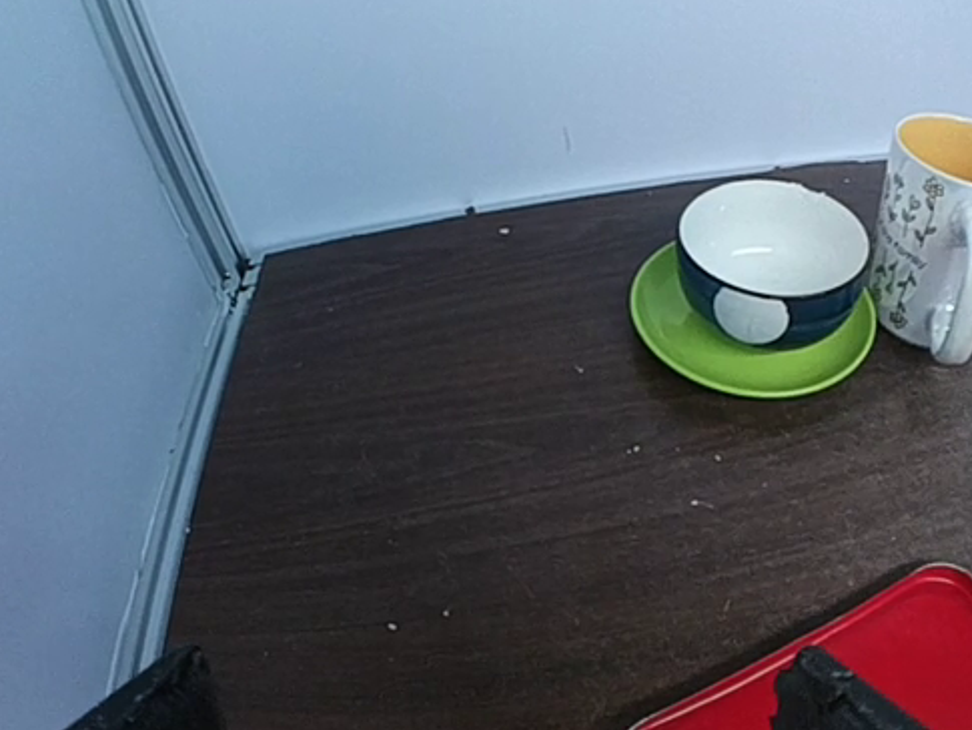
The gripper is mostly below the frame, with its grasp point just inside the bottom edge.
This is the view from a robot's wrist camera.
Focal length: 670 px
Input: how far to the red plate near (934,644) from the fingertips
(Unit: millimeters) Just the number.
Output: 251
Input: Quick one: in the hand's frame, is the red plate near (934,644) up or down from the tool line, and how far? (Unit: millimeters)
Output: down: 128
